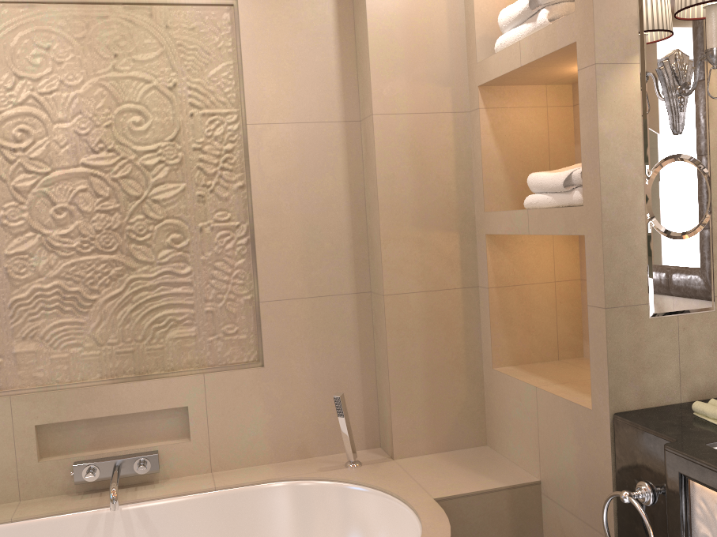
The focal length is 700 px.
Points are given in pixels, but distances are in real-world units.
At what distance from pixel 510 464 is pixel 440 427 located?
0.94 ft

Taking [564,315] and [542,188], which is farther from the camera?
[564,315]

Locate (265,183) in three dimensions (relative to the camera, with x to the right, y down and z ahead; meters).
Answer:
(-0.34, -0.31, 2.52)

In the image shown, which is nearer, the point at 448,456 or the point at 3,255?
the point at 3,255

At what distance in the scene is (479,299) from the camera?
261 centimetres

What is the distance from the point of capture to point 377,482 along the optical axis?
2.33 meters

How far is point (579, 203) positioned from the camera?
2024 millimetres

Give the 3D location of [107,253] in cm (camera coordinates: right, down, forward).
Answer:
(-87, -5, 241)

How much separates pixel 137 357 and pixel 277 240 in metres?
0.64

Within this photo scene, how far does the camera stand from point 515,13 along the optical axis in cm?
222

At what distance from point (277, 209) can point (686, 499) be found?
158cm

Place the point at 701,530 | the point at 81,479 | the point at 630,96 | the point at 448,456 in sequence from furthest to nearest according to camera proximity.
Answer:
1. the point at 448,456
2. the point at 81,479
3. the point at 630,96
4. the point at 701,530

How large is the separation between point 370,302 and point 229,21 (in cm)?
114

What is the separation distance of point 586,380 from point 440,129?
100cm

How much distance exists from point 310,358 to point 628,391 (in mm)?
1137

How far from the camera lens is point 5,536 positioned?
2.18m

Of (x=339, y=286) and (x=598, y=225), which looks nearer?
(x=598, y=225)

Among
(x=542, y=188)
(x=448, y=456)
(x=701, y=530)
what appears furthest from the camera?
(x=448, y=456)

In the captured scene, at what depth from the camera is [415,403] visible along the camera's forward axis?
2.56 meters

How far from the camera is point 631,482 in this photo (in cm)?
183

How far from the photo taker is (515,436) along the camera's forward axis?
2.42 metres

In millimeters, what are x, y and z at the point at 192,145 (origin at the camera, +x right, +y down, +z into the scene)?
(-588, -435, 2466)

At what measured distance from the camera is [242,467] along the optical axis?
2.55 meters
